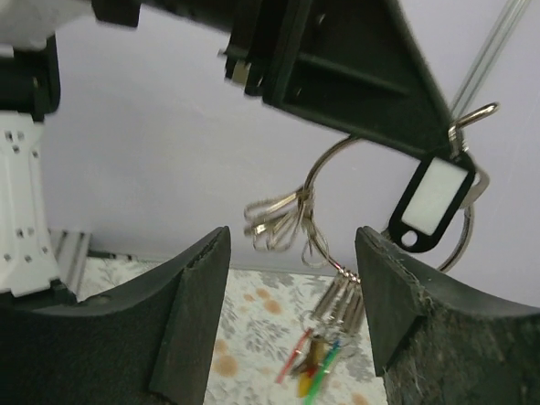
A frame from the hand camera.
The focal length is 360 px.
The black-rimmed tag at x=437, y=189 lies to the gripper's right.
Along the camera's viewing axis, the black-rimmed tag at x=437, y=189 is 6 inches out.
